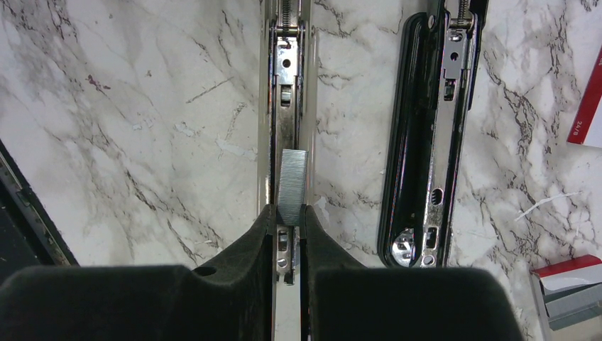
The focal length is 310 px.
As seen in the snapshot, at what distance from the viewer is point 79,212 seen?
0.204 metres

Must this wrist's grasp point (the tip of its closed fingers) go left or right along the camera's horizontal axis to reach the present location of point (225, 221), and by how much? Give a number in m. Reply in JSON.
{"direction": "left", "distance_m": 0.046}

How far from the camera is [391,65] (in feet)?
0.576

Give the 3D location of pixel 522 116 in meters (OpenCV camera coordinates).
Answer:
(0.130, -0.033, 0.180)

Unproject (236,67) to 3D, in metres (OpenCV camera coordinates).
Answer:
(-0.039, -0.061, 0.178)

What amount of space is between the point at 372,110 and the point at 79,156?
186 millimetres

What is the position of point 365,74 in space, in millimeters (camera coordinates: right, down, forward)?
(36, -56, 177)

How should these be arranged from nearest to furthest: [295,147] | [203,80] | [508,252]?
[295,147]
[203,80]
[508,252]

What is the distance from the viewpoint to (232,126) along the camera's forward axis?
187 mm

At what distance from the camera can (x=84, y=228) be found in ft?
0.679

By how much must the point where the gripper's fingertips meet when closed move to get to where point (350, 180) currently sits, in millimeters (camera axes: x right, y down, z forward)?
(35, -13, 44)

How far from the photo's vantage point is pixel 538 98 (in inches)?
6.98

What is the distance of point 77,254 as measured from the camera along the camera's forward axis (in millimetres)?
212

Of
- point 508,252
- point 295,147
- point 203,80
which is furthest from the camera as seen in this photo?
point 508,252

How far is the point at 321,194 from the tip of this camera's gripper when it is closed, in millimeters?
50

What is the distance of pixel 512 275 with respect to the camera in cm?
20.6

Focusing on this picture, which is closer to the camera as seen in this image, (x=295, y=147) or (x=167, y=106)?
(x=295, y=147)

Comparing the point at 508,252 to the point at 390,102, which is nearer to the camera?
the point at 390,102

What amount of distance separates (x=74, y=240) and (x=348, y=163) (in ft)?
0.635

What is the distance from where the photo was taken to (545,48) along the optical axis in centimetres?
17.1

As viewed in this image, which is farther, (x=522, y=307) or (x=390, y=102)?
(x=522, y=307)

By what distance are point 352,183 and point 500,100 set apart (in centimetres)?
9.9

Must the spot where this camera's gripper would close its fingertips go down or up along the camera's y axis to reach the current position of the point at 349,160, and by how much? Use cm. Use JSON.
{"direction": "up", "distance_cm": 2.6}

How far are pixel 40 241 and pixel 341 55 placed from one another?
0.239m

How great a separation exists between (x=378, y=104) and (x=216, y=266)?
140 millimetres

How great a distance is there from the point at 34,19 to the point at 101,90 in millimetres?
51

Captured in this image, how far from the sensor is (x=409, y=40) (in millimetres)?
164
